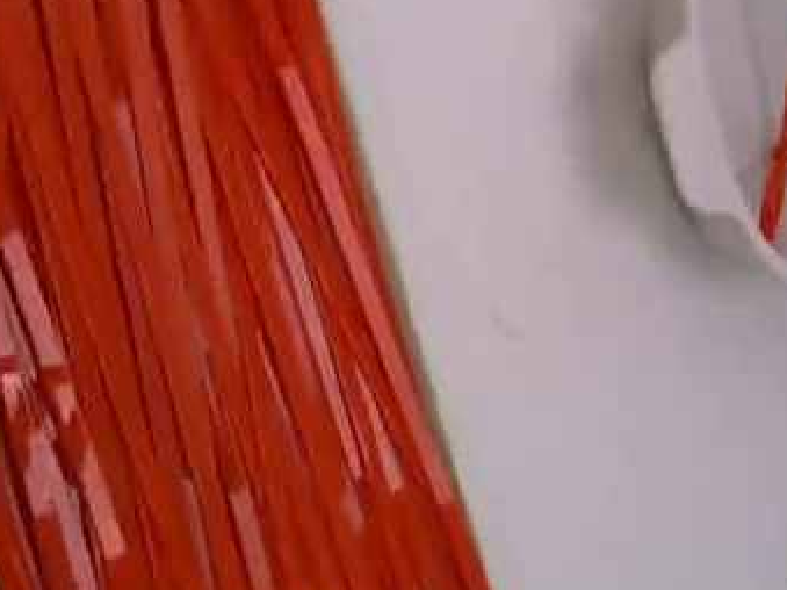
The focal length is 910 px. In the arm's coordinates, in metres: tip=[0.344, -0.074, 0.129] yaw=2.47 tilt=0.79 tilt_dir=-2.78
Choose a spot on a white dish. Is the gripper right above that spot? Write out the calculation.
White dish: pixel (676, 94)
Where the gripper would land: (86, 464)
Gap right in the image ≈ 0.181 m
Gap up in the image ≈ 0.116 m
Image right, in the arm's axes = (cos(yaw), sin(yaw)) = (cos(2.47), sin(2.47)) = (-0.783, 0.622)
Image up, in the arm's axes = (-sin(yaw), cos(yaw)) = (-0.622, -0.783)
Move = gap right × image right + gap up × image up = 0.181 × (-0.783, 0.622) + 0.116 × (-0.622, -0.783) = (-0.214, 0.022) m
Target = tip + move = (0.344, -0.074) + (-0.214, 0.022) = (0.130, -0.052) m
Distance to move = √((-0.214)² + 0.022²) = 0.215 m
Lined up (within 0.02 m)? 0.215 ≥ 0.02, so no
